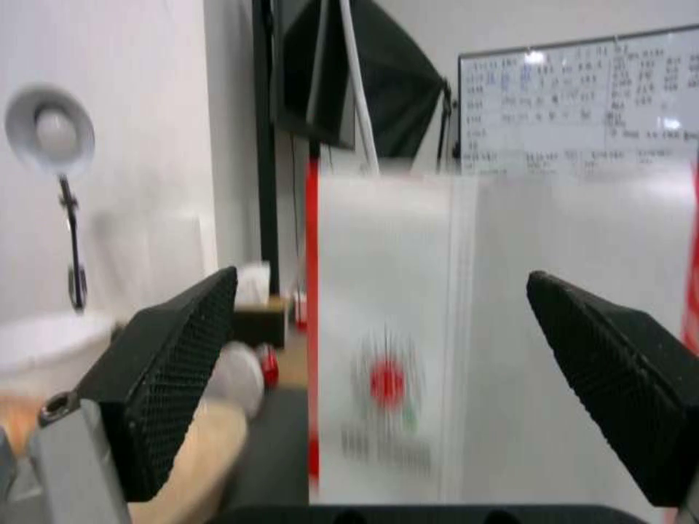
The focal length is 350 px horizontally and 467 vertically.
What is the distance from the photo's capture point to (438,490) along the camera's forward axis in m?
0.194

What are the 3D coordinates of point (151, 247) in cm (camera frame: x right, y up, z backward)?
(-49.3, 2.9, -87.4)

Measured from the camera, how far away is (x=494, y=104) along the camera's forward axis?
2285 millimetres

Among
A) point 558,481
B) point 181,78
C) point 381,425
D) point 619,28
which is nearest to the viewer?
point 558,481

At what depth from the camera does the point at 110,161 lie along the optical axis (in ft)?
2.935

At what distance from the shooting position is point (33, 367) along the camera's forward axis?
1.647ft

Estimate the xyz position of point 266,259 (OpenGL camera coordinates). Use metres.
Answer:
(-0.230, 0.008, -0.984)

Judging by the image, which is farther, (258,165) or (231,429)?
(258,165)

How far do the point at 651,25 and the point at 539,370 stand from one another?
2.875 meters

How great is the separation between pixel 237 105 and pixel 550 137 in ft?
6.917

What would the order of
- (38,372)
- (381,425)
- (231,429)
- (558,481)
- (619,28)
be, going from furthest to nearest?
(619,28)
(38,372)
(231,429)
(381,425)
(558,481)

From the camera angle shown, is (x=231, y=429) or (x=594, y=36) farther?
(x=594, y=36)

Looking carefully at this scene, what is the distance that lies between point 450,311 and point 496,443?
5.4 centimetres

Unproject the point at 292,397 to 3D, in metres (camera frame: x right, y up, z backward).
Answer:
(-0.097, -0.170, -0.598)

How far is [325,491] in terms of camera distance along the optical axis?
0.221m

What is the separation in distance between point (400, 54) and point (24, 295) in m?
1.325

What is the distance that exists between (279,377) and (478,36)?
2237 millimetres

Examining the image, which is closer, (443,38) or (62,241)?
(62,241)

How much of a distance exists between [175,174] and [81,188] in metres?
0.279

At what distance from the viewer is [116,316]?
3.139 feet

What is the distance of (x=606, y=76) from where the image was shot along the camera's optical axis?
2.181 m

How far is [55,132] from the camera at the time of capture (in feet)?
2.003

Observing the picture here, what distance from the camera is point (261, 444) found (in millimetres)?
486
